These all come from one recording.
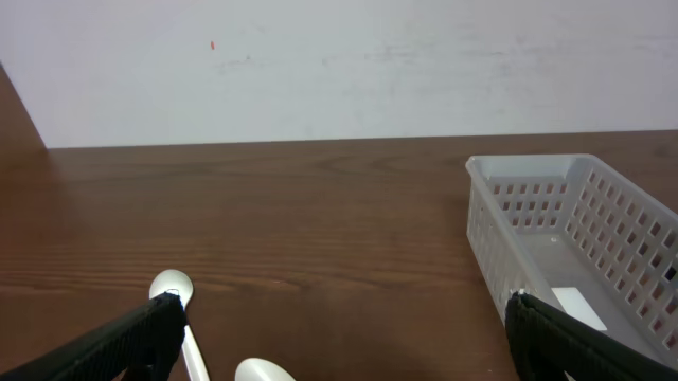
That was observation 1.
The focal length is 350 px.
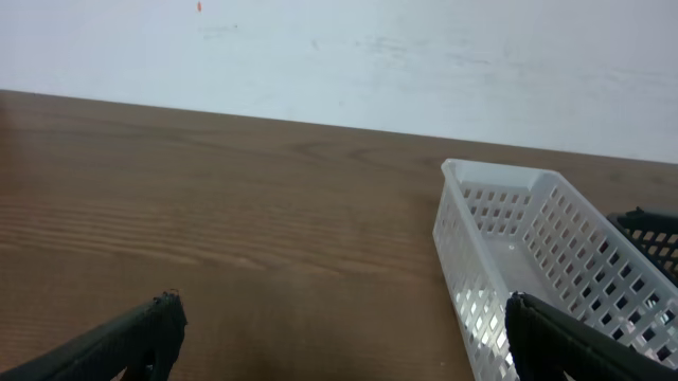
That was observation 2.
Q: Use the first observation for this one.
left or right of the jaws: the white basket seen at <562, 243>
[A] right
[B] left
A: [A]
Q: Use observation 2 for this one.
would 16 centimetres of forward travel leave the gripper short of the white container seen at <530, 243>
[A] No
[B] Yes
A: [B]
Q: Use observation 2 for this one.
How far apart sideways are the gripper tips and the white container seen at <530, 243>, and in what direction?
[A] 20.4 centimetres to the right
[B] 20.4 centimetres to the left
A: [A]
